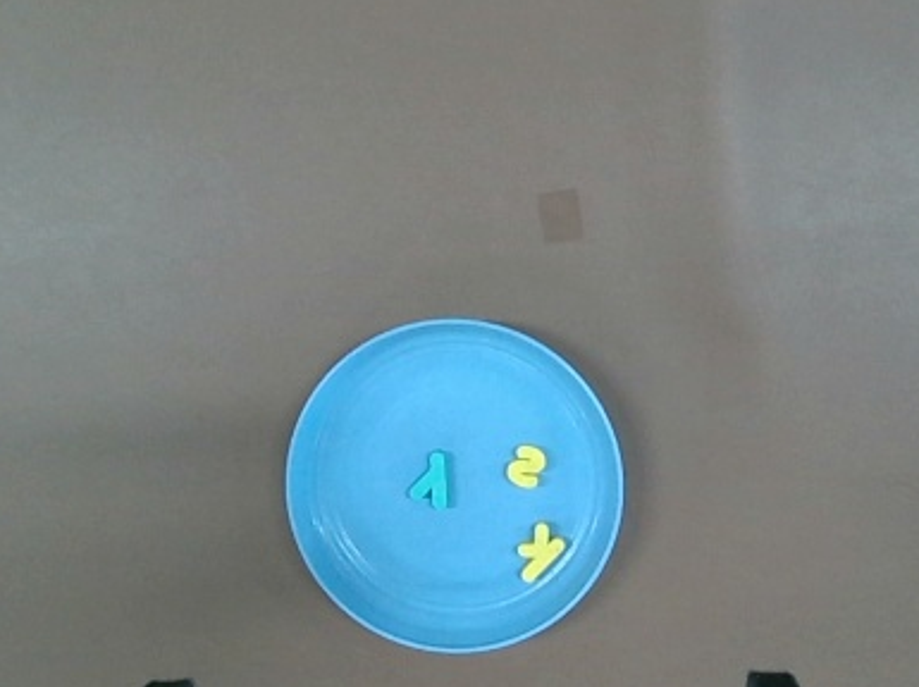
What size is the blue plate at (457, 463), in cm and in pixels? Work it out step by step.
Physical size ≈ 19.7 cm
Edges: (287, 486), (621, 486)
Apparent size = 621 − 287 = 334 px
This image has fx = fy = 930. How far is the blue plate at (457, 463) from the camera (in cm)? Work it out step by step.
Distance = focal length × physical size ÷ apparent size = 930 × 19.7 ÷ 334 = 54.9 cm
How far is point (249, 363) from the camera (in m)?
0.564
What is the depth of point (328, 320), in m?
0.560
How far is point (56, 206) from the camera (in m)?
0.563
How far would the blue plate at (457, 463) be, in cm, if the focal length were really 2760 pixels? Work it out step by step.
Distance = focal length × physical size ÷ apparent size = 2760 × 19.7 ÷ 334 = 162.8 cm
